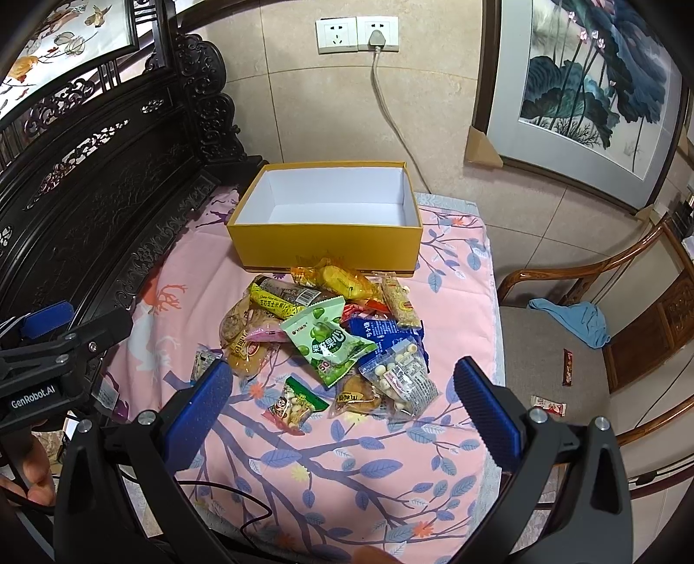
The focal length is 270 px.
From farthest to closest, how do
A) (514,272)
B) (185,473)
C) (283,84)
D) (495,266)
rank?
(495,266) → (514,272) → (283,84) → (185,473)

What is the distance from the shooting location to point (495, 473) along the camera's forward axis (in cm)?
26.0

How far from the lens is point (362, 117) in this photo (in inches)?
21.00

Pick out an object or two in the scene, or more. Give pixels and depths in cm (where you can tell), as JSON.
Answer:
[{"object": "framed painting", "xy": [586, 96]}, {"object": "green packet", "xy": [330, 343], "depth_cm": 33.8}, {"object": "open yellow box", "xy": [325, 247], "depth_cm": 43.7}, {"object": "wooden chair", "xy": [636, 336]}, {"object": "nut packet", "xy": [293, 406], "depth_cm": 32.9}, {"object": "blue cloth", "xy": [573, 317], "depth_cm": 63.9}]

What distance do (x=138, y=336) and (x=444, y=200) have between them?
77.5cm

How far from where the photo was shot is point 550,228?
2.033 ft

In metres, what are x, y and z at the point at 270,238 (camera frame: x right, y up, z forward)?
(-0.122, 0.075, 0.427)

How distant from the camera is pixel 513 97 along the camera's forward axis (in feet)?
1.208

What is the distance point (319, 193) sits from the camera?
608mm

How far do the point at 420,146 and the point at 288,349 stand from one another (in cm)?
53.1

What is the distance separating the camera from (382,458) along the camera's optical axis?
0.970 feet

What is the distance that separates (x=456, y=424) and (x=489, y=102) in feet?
1.946

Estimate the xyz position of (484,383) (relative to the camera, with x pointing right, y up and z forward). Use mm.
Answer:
(51, -37, 83)

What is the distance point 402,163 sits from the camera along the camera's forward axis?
20.62 inches

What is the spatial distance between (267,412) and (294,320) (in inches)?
5.70

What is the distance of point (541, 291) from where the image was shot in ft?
2.682

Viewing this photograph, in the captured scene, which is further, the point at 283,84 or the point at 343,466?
the point at 283,84

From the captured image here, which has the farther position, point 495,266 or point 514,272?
point 495,266
